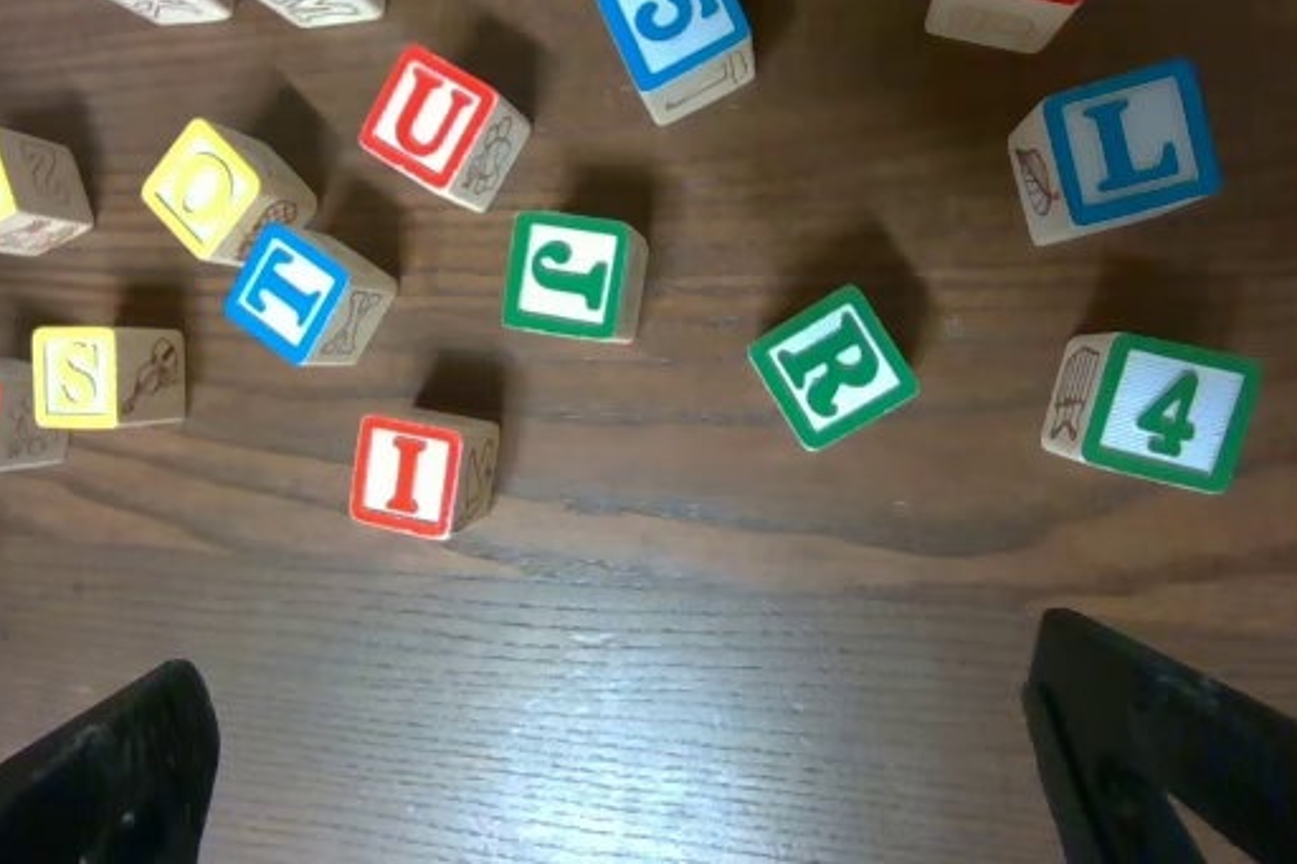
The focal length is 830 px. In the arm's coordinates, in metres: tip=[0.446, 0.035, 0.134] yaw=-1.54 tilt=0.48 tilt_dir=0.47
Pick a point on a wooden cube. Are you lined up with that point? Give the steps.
Wooden cube: pixel (1153, 396)
Where the gripper would land: (702, 531)
Error right in the image ≈ 0.101 m
Error up in the image ≈ 0.038 m
Image right, in the arm's axes = (cos(yaw), sin(yaw)) = (cos(-1.54), sin(-1.54)) = (0.031, -1.000)
Image up, in the arm's axes = (-sin(yaw), cos(yaw)) = (1.000, 0.031)
Move = error right × image right + error up × image up = 0.101 × (0.031, -1.000) + 0.038 × (1.000, 0.031) = (0.041, -0.100) m
Target = tip + move = (0.446, 0.035) + (0.041, -0.100) = (0.487, -0.065) m
Distance to move = √(0.041² + (-0.100)²) = 0.108 m
Lined up (within 0.02 m)? 0.108 ≥ 0.02, so no
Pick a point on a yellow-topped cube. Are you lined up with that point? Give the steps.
Yellow-topped cube: pixel (107, 371)
Where the gripper would land: (702, 531)
Error right in the image ≈ -0.171 m
Error up in the image ≈ 0.045 m
Image right, in the arm's axes = (cos(yaw), sin(yaw)) = (cos(-1.54), sin(-1.54)) = (0.031, -1.000)
Image up, in the arm's axes = (-sin(yaw), cos(yaw)) = (1.000, 0.031)
Move = error right × image right + error up × image up = -0.171 × (0.031, -1.000) + 0.045 × (1.000, 0.031) = (0.040, 0.172) m
Target = tip + move = (0.446, 0.035) + (0.040, 0.172) = (0.486, 0.207) m
Distance to move = √(0.040² + 0.172²) = 0.177 m
Lined up (within 0.02 m)? 0.177 ≥ 0.02, so no
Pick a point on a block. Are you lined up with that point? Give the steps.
Block: pixel (1115, 163)
Where the gripper would land: (702, 531)
Error right in the image ≈ 0.093 m
Error up in the image ≈ 0.089 m
Image right, in the arm's axes = (cos(yaw), sin(yaw)) = (cos(-1.54), sin(-1.54)) = (0.031, -1.000)
Image up, in the arm's axes = (-sin(yaw), cos(yaw)) = (1.000, 0.031)
Move = error right × image right + error up × image up = 0.093 × (0.031, -1.000) + 0.089 × (1.000, 0.031) = (0.092, -0.090) m
Target = tip + move = (0.446, 0.035) + (0.092, -0.090) = (0.538, -0.055) m
Distance to move = √(0.092² + (-0.090)²) = 0.129 m
Lined up (within 0.02 m)? 0.129 ≥ 0.02, so no
